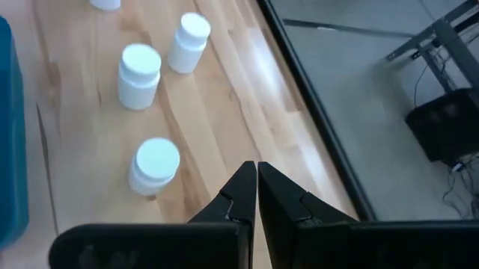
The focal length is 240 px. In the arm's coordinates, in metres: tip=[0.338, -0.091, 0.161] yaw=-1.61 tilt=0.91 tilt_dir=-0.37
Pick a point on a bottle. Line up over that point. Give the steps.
Bottle: pixel (193, 31)
Spot straight below the gripper: (181, 223)
Error right in the image: about -0.024 m (measured parallel to the ground, though from here the point appears right of the landing spot)
Error up in the image: about 0.196 m
Image right, in the arm's axes = (cos(yaw), sin(yaw)) = (cos(-1.61), sin(-1.61)) = (-0.039, -0.999)
Image up, in the arm's axes = (-sin(yaw), cos(yaw)) = (0.999, -0.039)
Move = error right * image right + error up * image up = -0.024 * (-0.039, -0.999) + 0.196 * (0.999, -0.039) = (0.197, 0.016) m
Target = tip + move = (0.338, -0.091) + (0.197, 0.016) = (0.535, -0.075) m
Distance to move = sqrt(0.197^2 + 0.016^2) = 0.198 m
Lined up before moving (within 0.02 m)? 0.198 >= 0.02, so no
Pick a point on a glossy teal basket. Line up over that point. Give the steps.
Glossy teal basket: pixel (13, 195)
Spot straight below the gripper: (181, 223)
Error right in the image: about -0.130 m
Error up in the image: about 0.005 m
Image right, in the arm's axes = (cos(yaw), sin(yaw)) = (cos(-1.61), sin(-1.61)) = (-0.039, -0.999)
Image up, in the arm's axes = (-sin(yaw), cos(yaw)) = (0.999, -0.039)
Move = error right * image right + error up * image up = -0.130 * (-0.039, -0.999) + 0.005 * (0.999, -0.039) = (0.010, 0.130) m
Target = tip + move = (0.338, -0.091) + (0.010, 0.130) = (0.348, 0.039) m
Distance to move = sqrt(0.010^2 + 0.130^2) = 0.130 m
Lined up before moving (within 0.02 m)? 0.130 >= 0.02, so no
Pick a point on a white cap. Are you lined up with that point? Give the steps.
White cap: pixel (155, 163)
Spot straight below the gripper: (181, 223)
Error right in the image: about -0.040 m
Error up in the image: about 0.035 m
Image right, in the arm's axes = (cos(yaw), sin(yaw)) = (cos(-1.61), sin(-1.61)) = (-0.039, -0.999)
Image up, in the arm's axes = (-sin(yaw), cos(yaw)) = (0.999, -0.039)
Move = error right * image right + error up * image up = -0.040 * (-0.039, -0.999) + 0.035 * (0.999, -0.039) = (0.037, 0.039) m
Target = tip + move = (0.338, -0.091) + (0.037, 0.039) = (0.375, -0.052) m
Distance to move = sqrt(0.037^2 + 0.039^2) = 0.054 m
Lined up (within 0.02 m)? 0.054 >= 0.02, so no
